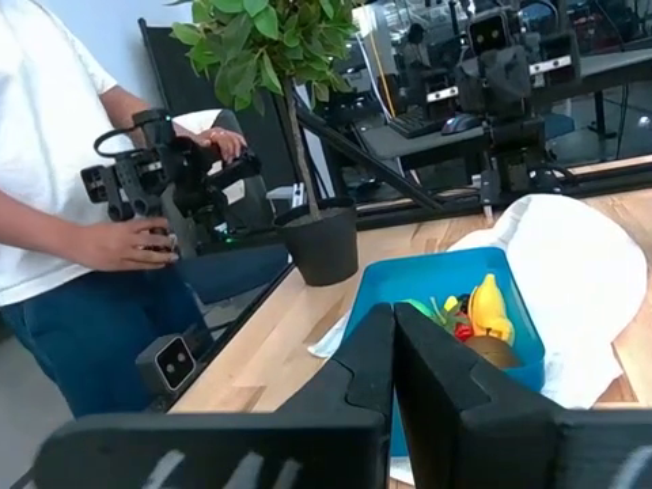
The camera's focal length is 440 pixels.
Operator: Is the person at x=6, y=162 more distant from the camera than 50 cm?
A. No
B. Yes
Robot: B
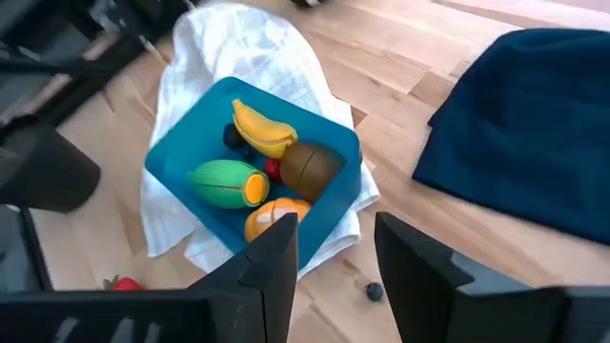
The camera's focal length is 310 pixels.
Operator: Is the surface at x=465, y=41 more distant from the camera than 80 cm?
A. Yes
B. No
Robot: B
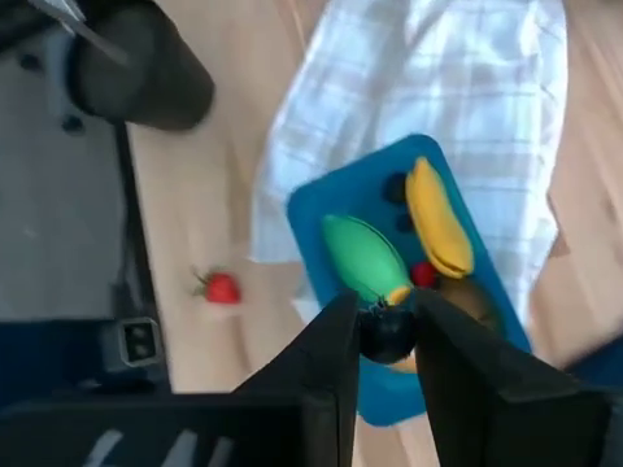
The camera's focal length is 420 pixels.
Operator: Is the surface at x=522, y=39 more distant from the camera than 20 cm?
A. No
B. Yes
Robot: B
